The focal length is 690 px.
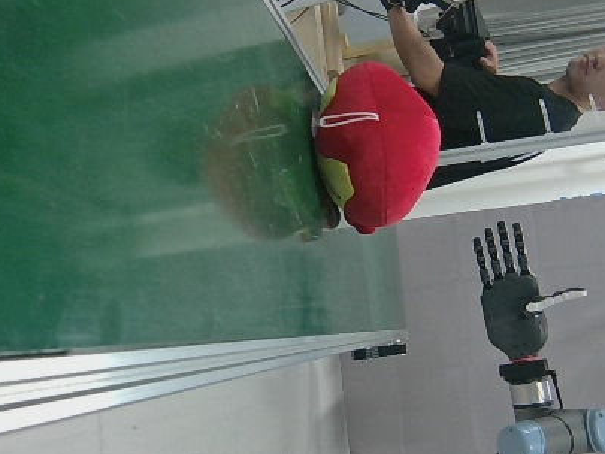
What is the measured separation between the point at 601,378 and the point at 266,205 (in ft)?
4.337

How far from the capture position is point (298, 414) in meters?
1.234

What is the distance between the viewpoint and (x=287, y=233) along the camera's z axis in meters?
0.488

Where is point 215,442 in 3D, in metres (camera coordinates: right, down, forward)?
(-0.107, 0.267, 0.838)

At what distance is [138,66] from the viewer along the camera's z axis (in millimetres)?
272

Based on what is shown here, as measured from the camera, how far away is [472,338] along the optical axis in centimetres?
162.1

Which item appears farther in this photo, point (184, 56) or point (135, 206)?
point (184, 56)

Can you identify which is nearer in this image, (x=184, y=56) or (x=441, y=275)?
(x=184, y=56)

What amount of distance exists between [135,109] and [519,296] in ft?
3.612

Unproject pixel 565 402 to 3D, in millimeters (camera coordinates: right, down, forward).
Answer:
(584, 391, 1532)

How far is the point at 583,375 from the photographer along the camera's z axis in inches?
60.26

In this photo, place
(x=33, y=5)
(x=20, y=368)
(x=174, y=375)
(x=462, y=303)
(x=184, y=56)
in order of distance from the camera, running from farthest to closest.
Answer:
1. (x=462, y=303)
2. (x=184, y=56)
3. (x=174, y=375)
4. (x=33, y=5)
5. (x=20, y=368)

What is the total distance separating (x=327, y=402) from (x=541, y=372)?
1.568 ft

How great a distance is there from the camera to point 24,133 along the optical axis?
0.188 metres

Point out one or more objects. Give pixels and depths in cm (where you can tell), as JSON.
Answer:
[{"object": "toy", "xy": [504, 297], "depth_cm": 126.3}, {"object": "person", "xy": [504, 81]}]

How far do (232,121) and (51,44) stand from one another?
7.29 inches

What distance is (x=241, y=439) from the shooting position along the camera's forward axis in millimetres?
926

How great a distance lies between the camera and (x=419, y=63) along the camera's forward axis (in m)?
1.727
